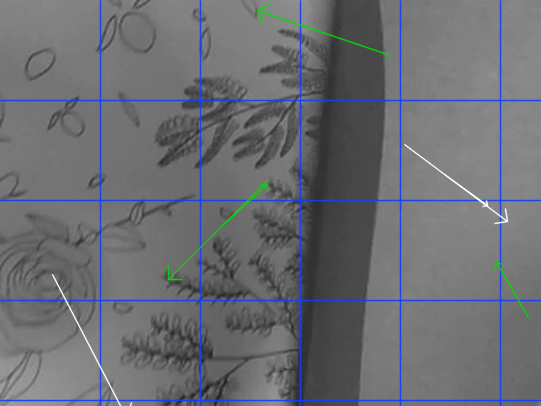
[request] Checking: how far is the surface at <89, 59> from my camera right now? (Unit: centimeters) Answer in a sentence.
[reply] From where the picture was taken, the surface at <89, 59> is about 16.5 cm away.
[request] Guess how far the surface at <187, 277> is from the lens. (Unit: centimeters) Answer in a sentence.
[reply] In this image, the depth of the surface at <187, 277> is roughly 17.7 cm.
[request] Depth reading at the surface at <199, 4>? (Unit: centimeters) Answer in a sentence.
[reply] In this image, the depth of the surface at <199, 4> is roughly 18.5 cm.
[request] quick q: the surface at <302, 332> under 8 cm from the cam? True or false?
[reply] False
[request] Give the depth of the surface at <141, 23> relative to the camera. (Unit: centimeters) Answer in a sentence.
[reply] The image puts the surface at <141, 23> at a depth of 17.4 cm.
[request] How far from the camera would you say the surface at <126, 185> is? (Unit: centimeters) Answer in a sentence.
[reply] The camera sees the surface at <126, 185> at a depth of 16.9 cm.
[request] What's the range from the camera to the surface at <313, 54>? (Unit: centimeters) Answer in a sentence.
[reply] The surface at <313, 54> appears at a camera distance of 20.7 cm.
